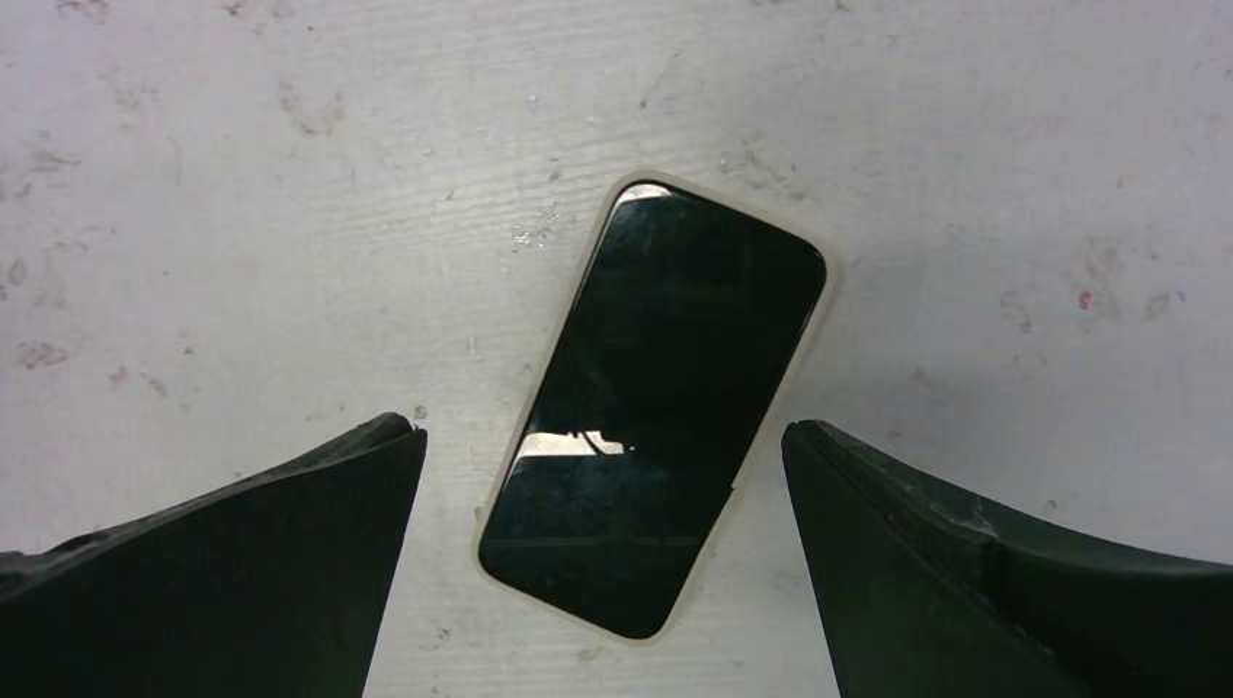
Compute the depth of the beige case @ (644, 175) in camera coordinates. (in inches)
8.0
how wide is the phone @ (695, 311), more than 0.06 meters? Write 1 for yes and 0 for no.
1
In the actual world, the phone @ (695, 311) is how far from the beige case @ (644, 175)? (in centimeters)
4.7
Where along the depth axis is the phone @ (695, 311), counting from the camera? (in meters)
0.207
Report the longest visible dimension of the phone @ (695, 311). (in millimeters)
156
